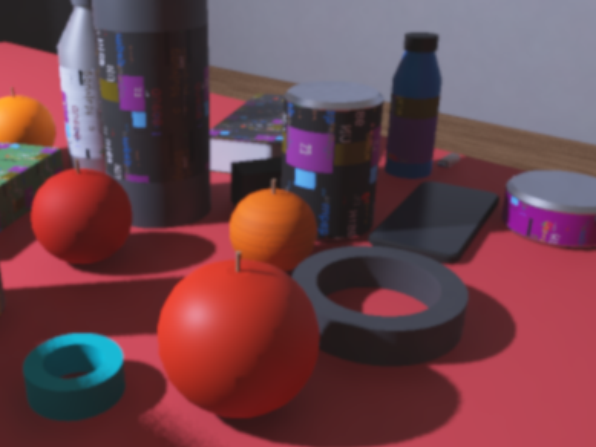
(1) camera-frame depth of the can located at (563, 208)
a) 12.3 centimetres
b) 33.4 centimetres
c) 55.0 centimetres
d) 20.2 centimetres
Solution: c
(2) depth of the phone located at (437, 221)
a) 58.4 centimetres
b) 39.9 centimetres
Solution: a
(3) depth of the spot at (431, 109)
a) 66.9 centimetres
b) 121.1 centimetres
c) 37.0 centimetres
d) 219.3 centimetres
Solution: a
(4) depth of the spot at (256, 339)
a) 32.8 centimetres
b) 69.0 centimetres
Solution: a
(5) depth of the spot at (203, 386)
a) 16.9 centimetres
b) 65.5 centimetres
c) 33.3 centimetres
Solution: c
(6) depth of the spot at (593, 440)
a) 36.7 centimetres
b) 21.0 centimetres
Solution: a
